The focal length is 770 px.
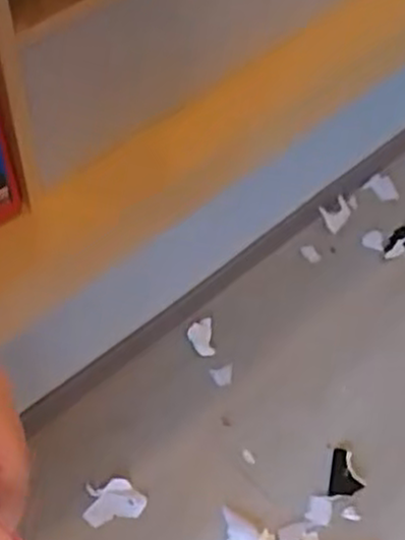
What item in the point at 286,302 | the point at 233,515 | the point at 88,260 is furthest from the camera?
the point at 286,302

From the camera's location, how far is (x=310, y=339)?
5.168 ft

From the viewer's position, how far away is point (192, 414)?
1472mm

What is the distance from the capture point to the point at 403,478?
1.418 m

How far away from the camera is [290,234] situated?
167.3cm

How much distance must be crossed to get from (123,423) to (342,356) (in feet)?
1.522

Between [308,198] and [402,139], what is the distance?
0.258 m

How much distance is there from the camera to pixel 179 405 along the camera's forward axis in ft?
4.863

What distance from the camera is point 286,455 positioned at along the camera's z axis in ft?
4.709

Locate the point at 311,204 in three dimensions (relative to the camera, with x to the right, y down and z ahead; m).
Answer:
(0.236, -0.137, 1.714)

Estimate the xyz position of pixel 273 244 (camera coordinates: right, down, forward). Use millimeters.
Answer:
(149, -51, 1660)

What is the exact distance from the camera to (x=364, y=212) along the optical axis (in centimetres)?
173.8

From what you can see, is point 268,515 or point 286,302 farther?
point 286,302

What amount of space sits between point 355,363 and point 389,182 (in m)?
0.450

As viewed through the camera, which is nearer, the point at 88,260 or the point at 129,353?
the point at 88,260

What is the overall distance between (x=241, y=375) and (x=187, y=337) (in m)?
0.133

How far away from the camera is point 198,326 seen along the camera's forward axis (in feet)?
5.088

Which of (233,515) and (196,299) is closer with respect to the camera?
(233,515)

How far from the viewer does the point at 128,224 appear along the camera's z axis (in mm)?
843

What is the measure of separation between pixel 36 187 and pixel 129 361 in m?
0.749

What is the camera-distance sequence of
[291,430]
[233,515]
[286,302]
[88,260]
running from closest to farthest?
[88,260], [233,515], [291,430], [286,302]

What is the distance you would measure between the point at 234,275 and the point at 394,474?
0.510 m

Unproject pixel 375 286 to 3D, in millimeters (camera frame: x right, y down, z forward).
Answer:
(366, 38, 1660)
